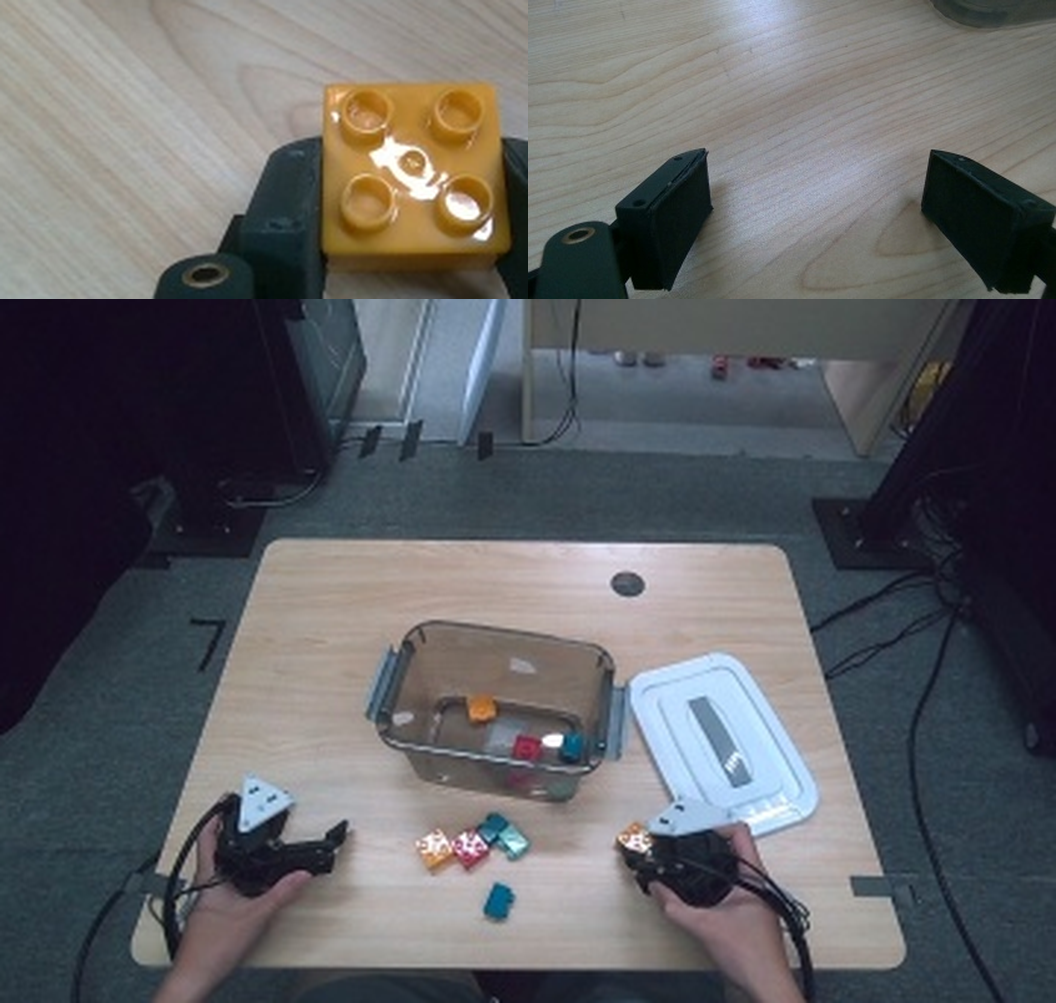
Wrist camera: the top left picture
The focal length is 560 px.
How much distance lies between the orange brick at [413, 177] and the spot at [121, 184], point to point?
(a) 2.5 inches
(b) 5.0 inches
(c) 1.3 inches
(a)
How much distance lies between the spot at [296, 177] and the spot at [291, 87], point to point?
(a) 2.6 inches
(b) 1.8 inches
(b)
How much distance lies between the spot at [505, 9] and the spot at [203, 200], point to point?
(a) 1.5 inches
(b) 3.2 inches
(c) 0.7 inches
(b)
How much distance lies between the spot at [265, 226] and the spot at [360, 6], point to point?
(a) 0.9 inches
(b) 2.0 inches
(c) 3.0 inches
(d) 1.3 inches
(c)
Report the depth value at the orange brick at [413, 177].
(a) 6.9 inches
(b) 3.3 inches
(b)
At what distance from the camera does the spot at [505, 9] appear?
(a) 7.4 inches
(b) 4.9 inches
(b)
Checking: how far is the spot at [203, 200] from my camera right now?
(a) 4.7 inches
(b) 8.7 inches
(a)
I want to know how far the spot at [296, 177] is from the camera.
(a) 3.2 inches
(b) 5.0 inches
(a)
